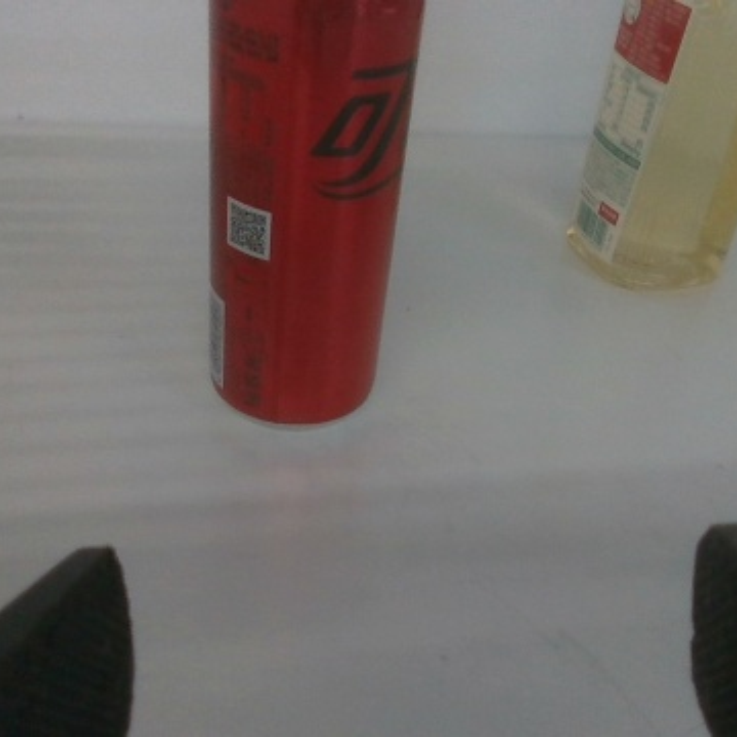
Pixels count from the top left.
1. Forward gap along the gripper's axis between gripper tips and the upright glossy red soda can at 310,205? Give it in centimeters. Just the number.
14.9
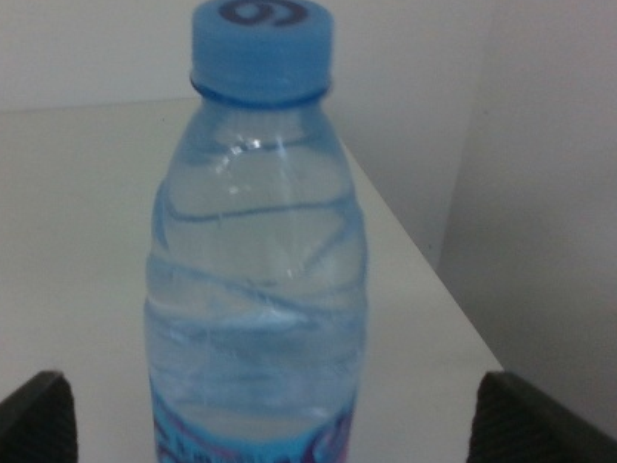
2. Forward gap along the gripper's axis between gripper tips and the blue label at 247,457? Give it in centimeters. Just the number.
5.3
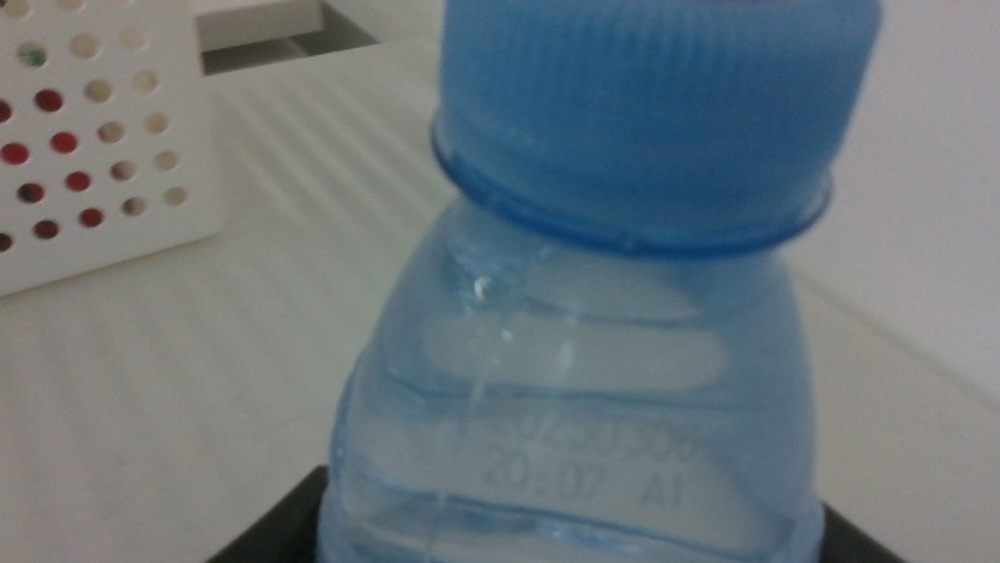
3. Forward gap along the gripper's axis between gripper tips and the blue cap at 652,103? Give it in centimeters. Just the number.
24.3
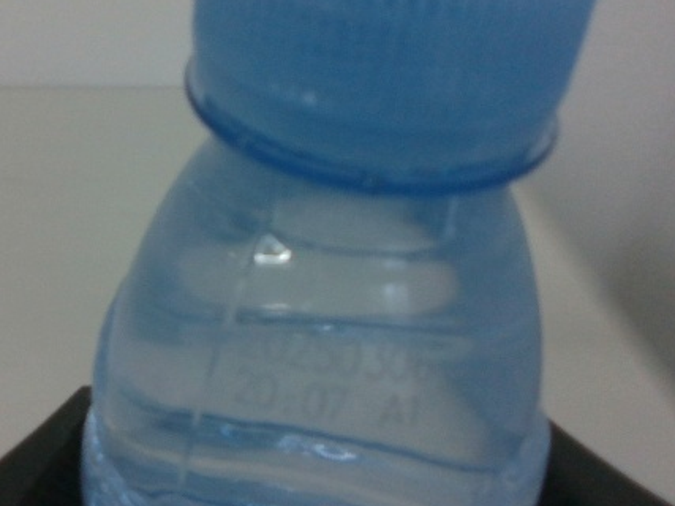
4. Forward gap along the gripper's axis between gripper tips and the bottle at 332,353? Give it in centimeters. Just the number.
10.5
